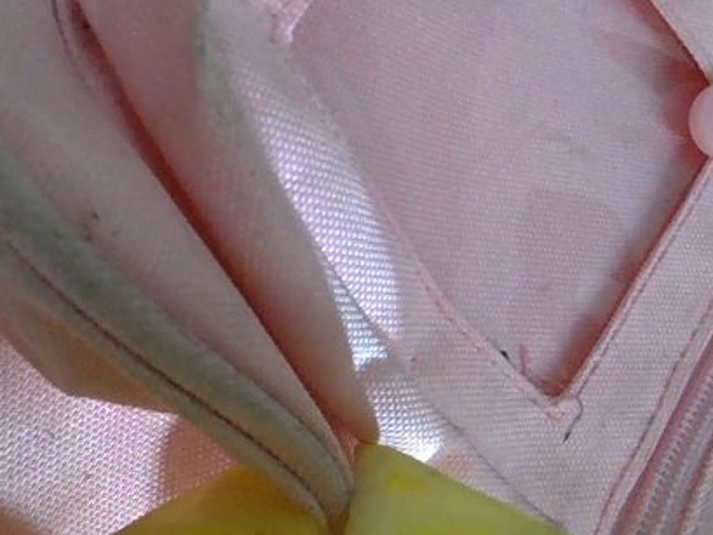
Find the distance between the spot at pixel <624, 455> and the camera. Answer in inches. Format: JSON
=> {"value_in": 5.2}
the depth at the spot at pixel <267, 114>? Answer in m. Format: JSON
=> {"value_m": 0.101}
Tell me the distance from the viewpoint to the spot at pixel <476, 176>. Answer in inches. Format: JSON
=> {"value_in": 5.0}
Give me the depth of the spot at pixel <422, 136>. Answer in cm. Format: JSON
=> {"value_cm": 12.2}
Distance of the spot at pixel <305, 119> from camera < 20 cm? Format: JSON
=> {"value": true}
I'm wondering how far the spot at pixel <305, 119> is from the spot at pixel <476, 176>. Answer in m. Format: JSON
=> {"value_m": 0.038}
